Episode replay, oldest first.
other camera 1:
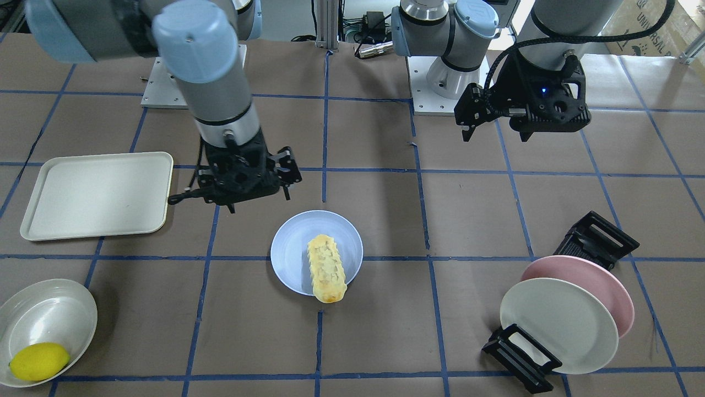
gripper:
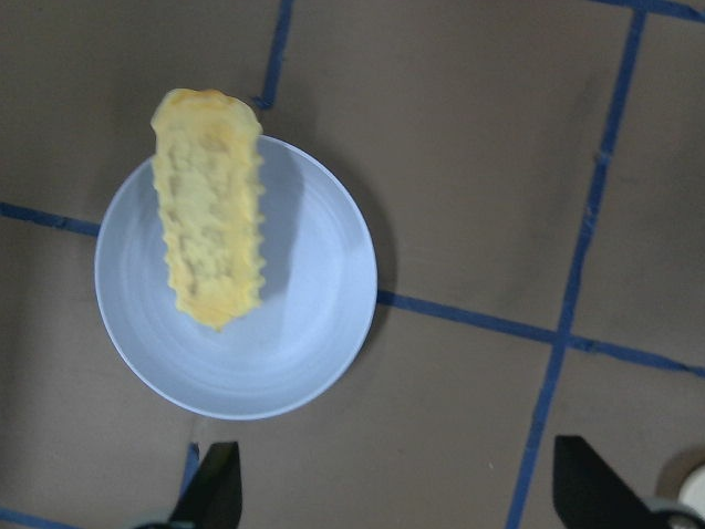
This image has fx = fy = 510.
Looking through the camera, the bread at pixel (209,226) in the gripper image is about 32cm away.
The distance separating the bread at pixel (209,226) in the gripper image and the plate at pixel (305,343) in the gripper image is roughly 11cm.
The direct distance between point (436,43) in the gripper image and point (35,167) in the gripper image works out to 31cm.
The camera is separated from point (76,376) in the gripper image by 39cm.
